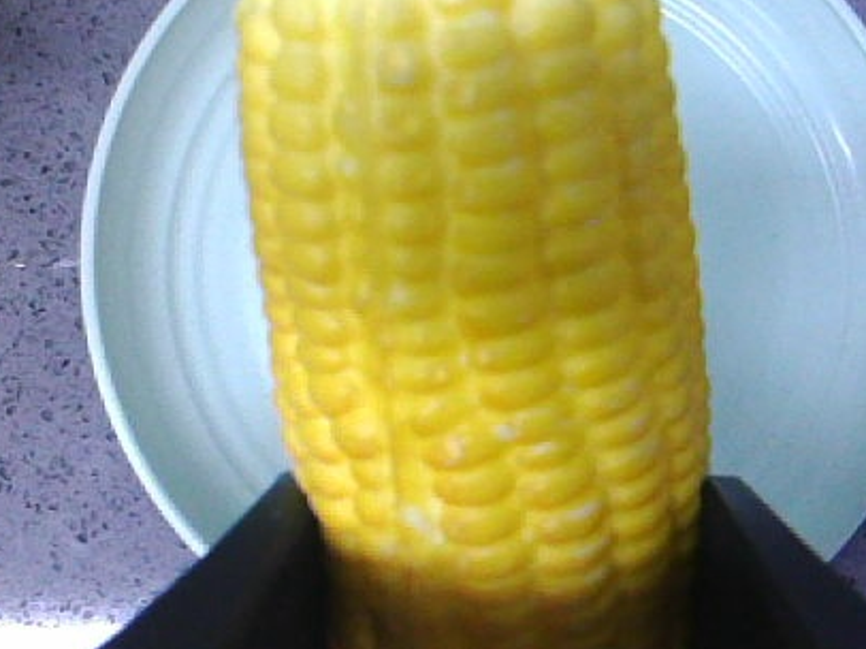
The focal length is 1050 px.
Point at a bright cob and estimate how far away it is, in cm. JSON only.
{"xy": [476, 248], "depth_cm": 8.9}
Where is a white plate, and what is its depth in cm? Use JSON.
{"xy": [811, 184], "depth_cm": 26.8}
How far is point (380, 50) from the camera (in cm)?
8.6
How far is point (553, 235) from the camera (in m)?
0.090
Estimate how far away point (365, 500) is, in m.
0.099
